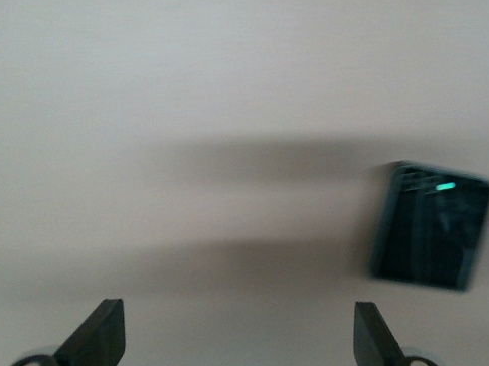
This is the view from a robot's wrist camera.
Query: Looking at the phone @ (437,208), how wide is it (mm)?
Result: 70 mm
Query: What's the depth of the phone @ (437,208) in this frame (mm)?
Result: 253 mm
